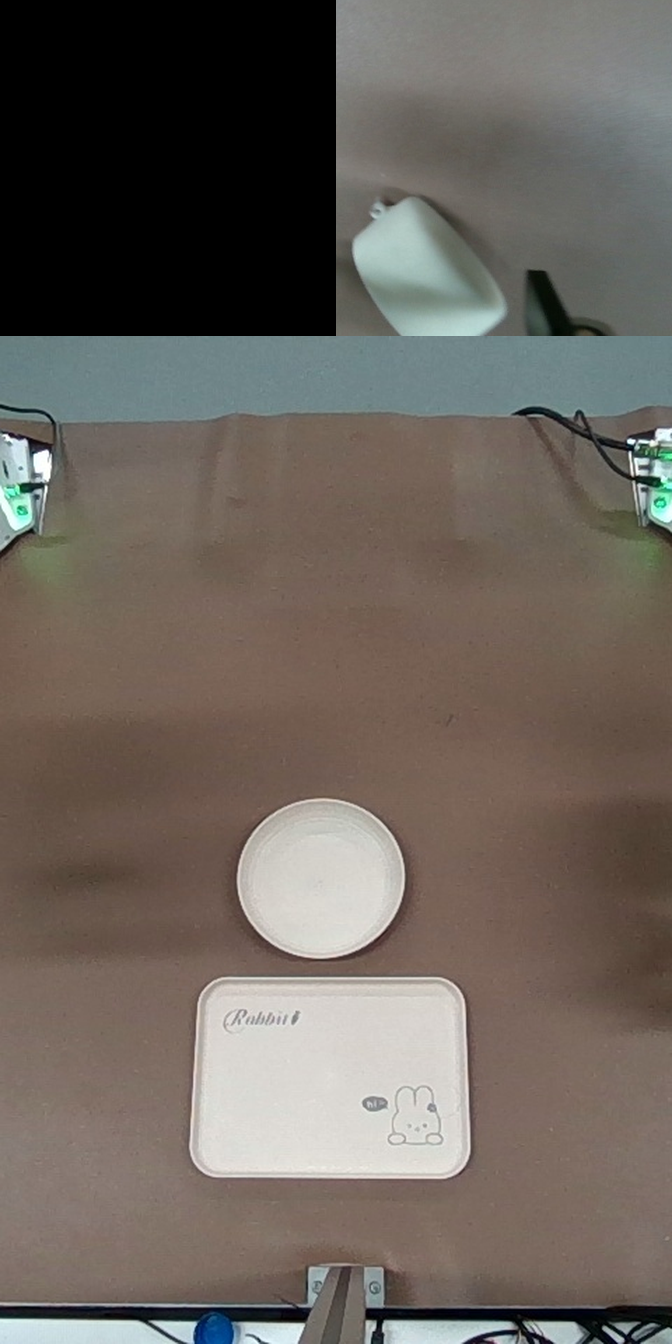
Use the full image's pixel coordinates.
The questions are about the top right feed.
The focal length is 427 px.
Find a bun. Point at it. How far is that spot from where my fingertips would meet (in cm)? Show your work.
Where the fingertips would meet: at (419, 300), depth ~ 16.4 cm
Bun: at (429, 279), depth ~ 15.7 cm
Ahead = object depth - fingertip depth = 15.7 - 16.4 = -0.7 cm
Right of the fingertips ~ 0.4 cm
Down from the fingertips ~ -1.1 cm
Straight-line distance = sqrt(ahead**2 + right**2 + down**2) = sqrt((-0.7)**2 + 0.4**2 + (-1.1)**2) = 1.4 cm
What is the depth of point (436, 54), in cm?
17.2
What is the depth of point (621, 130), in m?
0.184
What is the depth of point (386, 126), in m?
0.176
